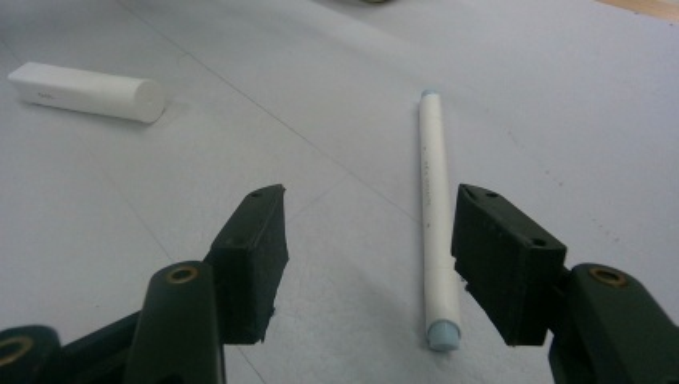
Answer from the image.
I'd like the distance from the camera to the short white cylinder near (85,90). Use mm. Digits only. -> 195
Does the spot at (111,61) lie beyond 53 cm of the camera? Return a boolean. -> false
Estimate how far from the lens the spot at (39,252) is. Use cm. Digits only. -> 15.5
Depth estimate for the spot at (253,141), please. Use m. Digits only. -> 0.197
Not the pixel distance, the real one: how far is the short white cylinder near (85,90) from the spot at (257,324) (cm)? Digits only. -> 19.5
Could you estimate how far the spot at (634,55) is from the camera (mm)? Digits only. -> 253
